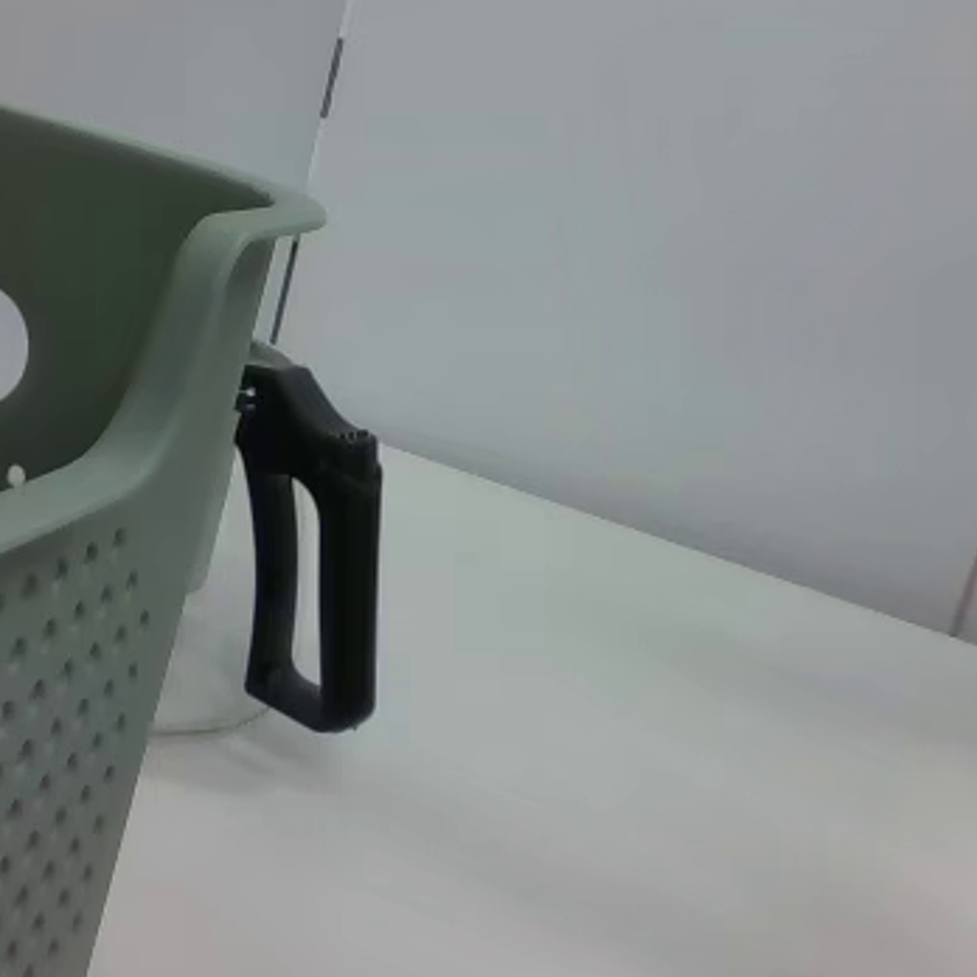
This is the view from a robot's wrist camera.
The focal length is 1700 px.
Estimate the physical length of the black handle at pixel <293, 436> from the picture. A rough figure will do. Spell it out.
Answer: eleven centimetres
